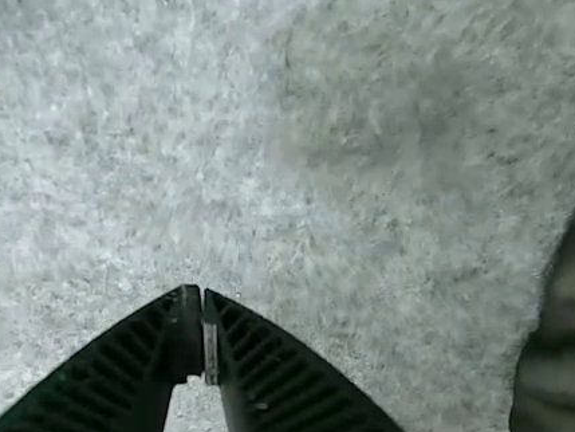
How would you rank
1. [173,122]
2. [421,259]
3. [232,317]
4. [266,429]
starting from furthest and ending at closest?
1. [421,259]
2. [173,122]
3. [232,317]
4. [266,429]

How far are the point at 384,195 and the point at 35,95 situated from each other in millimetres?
90

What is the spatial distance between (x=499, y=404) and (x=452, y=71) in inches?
4.47

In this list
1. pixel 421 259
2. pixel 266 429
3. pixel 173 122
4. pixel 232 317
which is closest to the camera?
pixel 266 429

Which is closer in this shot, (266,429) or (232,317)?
(266,429)

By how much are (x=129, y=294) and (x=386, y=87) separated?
91 mm

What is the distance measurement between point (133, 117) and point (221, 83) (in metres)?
0.023

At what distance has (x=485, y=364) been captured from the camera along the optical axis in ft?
0.635

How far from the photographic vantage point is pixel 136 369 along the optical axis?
0.102 meters

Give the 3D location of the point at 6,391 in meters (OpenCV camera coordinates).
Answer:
(-0.091, 0.057, 0.190)

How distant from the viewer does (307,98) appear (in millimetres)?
145

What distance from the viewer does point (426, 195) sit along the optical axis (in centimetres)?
16.1

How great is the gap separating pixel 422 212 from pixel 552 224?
0.034m

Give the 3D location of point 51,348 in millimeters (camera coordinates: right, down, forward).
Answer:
(-72, 41, 182)

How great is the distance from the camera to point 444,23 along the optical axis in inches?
5.45

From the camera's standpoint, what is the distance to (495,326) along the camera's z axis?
186 millimetres

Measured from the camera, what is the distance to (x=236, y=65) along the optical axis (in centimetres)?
14.0

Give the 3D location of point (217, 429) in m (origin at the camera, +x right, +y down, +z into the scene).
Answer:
(-0.023, 0.071, 0.202)

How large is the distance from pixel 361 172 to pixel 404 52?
3.1cm

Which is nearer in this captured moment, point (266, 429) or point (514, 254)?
point (266, 429)

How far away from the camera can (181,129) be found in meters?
0.147

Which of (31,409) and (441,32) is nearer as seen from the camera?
(31,409)

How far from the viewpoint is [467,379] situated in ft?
0.646
